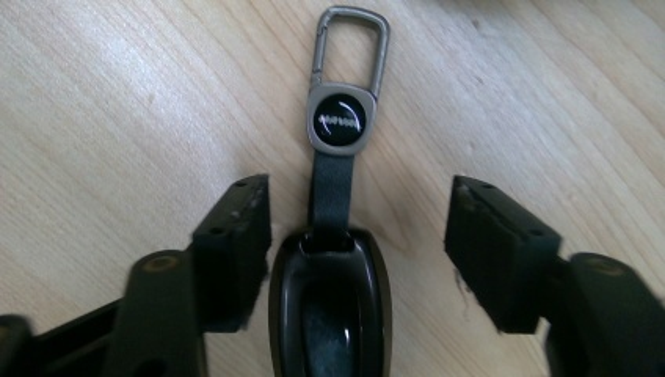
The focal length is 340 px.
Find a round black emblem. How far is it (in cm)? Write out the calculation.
Pixel: (337, 120)
Edges: (312, 120), (364, 120)
Size in pixels = 364 - 312 = 52 px
True size: about 1.5 cm
Distance from the camera = focal length * true size / size in pixels = 340 * 1.5 / 52 = 9.8 cm
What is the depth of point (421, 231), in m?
0.121
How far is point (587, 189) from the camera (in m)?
0.120
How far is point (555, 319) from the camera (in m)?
0.064
